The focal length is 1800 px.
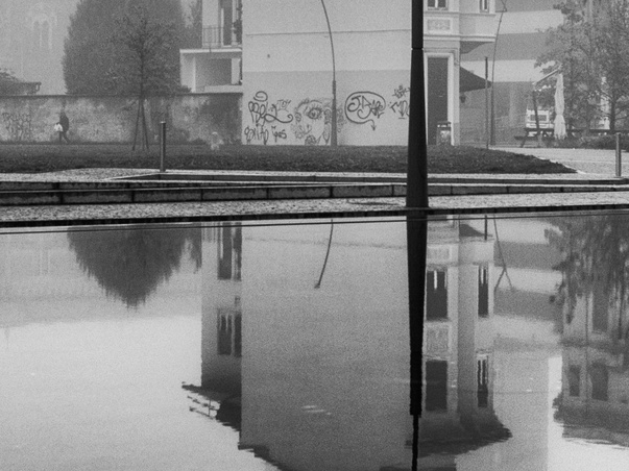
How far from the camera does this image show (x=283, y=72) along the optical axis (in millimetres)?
64439

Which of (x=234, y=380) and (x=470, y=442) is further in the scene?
(x=234, y=380)

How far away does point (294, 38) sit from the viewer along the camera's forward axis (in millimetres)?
64233

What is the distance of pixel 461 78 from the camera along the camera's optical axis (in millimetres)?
64253

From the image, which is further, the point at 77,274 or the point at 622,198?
the point at 622,198

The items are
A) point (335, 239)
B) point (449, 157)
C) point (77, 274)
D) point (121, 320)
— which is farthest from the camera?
point (449, 157)

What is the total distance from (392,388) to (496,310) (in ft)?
12.4

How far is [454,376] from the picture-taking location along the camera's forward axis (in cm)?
947

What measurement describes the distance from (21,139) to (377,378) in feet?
204

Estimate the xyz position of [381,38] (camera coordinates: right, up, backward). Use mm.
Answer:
(2320, 6888, -62922)

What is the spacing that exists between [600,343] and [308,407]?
306cm

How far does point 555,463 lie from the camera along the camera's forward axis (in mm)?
7142

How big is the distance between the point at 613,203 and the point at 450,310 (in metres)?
15.4

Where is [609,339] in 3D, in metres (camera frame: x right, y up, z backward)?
(1.77, -0.62, -11.08)

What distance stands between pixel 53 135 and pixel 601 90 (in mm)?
21669

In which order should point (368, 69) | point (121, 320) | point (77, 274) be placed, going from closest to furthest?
point (121, 320)
point (77, 274)
point (368, 69)

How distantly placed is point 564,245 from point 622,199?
1044 cm

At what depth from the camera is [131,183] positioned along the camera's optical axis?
27.8 m

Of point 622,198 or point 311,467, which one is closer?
point 311,467

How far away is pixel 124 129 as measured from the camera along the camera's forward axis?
222 ft

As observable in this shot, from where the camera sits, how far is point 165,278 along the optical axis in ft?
49.1

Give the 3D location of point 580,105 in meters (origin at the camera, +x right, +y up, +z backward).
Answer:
(10.64, 5.23, -73.29)

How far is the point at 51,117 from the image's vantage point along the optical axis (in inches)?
2754
